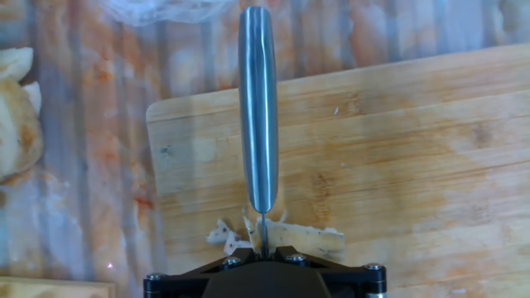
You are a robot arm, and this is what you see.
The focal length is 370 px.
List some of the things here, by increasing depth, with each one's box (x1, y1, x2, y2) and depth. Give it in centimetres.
- white food scrap: [266, 219, 345, 262], 29.8 cm
- wooden cutting board: [147, 45, 530, 297], 29.9 cm
- white food scrap: [224, 231, 253, 256], 30.8 cm
- white food scrap: [206, 219, 231, 244], 30.9 cm
- peeled potato piece: [0, 79, 43, 181], 31.1 cm
- peeled potato piece: [22, 82, 41, 115], 32.3 cm
- peeled potato piece: [0, 47, 33, 82], 32.4 cm

